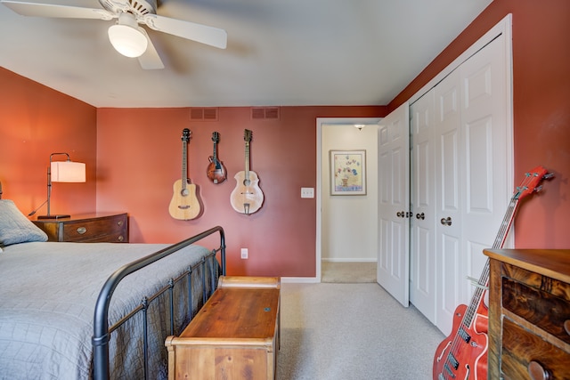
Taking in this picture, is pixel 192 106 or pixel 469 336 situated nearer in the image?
pixel 469 336

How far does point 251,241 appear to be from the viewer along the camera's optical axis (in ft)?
9.74

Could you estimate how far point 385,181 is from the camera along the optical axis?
270 cm

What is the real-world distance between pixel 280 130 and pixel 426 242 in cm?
199

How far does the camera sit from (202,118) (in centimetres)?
300

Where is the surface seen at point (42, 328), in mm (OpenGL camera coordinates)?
(-697, -399, -678)

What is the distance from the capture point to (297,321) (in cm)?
202

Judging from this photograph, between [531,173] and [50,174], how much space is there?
11.9 feet

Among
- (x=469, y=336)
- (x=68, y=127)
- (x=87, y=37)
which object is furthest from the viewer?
(x=68, y=127)

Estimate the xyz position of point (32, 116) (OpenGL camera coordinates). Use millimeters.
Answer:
(-2444, 716, -2285)

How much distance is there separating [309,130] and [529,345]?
8.61 ft

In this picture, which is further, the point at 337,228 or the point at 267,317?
the point at 337,228

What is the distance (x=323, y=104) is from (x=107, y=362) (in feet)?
9.52

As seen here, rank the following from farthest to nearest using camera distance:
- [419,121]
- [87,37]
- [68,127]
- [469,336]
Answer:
[68,127]
[419,121]
[87,37]
[469,336]

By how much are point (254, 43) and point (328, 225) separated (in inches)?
112

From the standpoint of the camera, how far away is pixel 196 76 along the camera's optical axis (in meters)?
2.20

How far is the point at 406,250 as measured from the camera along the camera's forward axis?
2.23 meters

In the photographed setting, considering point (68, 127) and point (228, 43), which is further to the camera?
point (68, 127)

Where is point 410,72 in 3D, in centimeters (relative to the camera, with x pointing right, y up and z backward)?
(112, 105, -211)

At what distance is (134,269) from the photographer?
0.82 meters

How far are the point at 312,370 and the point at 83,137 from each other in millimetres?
3402

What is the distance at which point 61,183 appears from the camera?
2588 mm

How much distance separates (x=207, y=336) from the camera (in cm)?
101
